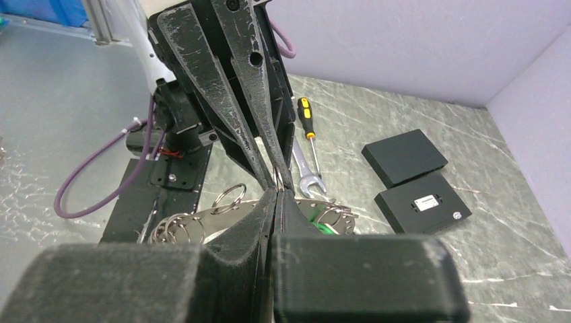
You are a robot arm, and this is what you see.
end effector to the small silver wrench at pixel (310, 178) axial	10in
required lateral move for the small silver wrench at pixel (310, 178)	right
